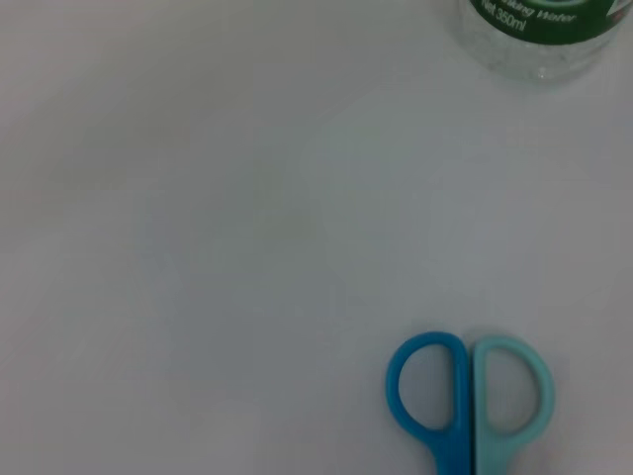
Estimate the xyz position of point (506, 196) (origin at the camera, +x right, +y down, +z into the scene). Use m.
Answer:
(0.065, -0.015, 0.214)

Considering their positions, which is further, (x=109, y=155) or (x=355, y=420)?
(x=109, y=155)

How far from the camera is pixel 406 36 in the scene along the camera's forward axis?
0.236m

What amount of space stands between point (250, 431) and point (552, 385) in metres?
0.099

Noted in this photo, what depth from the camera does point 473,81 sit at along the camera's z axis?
0.228 meters

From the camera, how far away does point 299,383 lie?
0.659 feet

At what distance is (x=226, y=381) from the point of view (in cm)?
20.3

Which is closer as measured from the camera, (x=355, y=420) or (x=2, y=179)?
(x=355, y=420)

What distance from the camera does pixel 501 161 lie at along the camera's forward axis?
8.57 inches

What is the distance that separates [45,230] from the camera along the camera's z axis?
224mm

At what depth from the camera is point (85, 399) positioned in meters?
0.205

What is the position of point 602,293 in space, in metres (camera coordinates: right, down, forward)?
(0.093, 0.018, 0.202)

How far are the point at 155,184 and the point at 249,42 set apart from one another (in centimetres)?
6.9

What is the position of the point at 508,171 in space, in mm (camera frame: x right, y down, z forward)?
(67, -24, 216)

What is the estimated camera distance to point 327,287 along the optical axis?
209 mm

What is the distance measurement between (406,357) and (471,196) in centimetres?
6.2

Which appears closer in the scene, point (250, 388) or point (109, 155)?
point (250, 388)

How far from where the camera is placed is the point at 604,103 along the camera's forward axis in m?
0.221

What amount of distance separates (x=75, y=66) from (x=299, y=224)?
11.5cm

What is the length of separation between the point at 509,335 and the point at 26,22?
229mm

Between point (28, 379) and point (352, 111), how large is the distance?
0.150 metres
